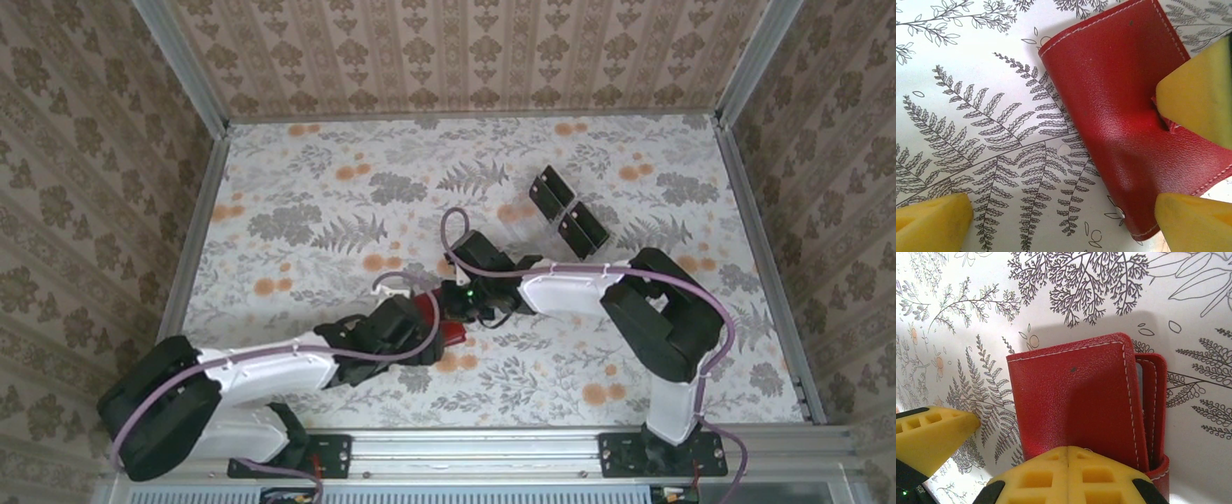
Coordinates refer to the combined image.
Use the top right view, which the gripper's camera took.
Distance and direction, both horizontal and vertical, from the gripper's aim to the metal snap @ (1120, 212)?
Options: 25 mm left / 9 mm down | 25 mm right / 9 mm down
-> 25 mm right / 9 mm down
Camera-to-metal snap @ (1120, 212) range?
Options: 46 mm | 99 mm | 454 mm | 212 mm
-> 99 mm
